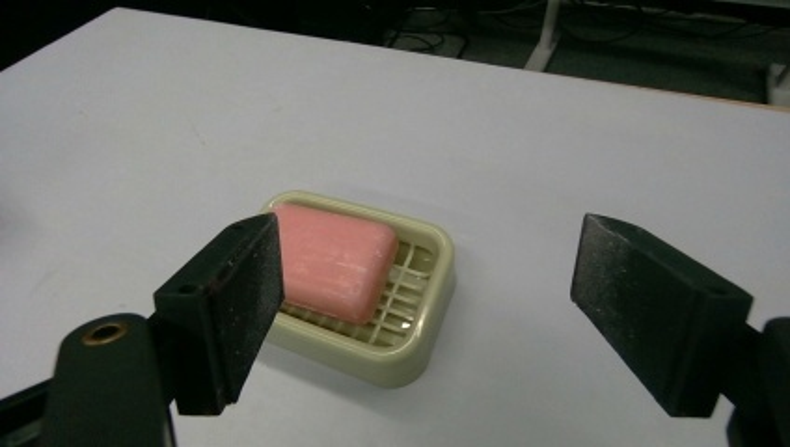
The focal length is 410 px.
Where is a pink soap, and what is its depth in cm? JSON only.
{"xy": [338, 246], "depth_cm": 20.9}
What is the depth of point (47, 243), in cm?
29.4
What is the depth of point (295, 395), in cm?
21.0
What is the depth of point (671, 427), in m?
0.185
